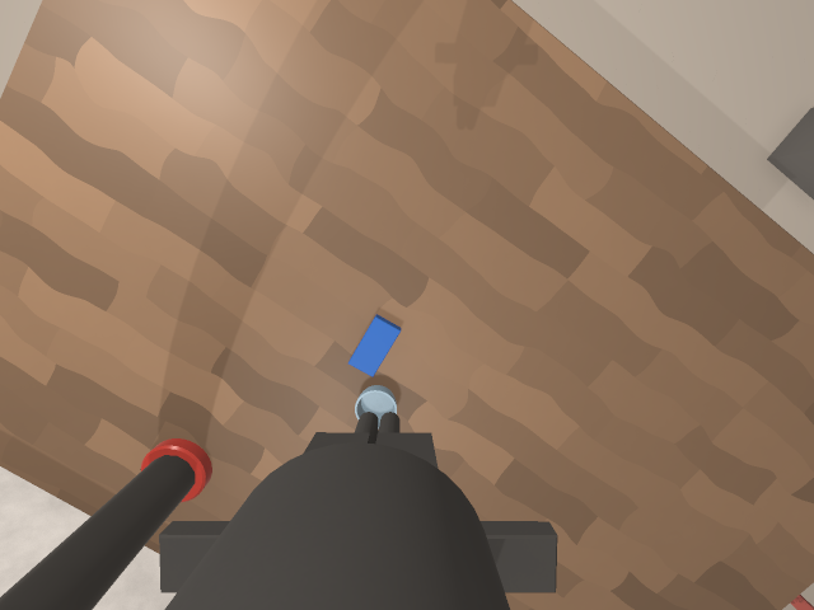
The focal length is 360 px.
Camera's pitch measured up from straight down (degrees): 12 deg
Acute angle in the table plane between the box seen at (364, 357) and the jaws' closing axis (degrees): 60 deg
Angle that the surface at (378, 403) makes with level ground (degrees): 0 deg
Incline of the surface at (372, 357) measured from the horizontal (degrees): 0 deg
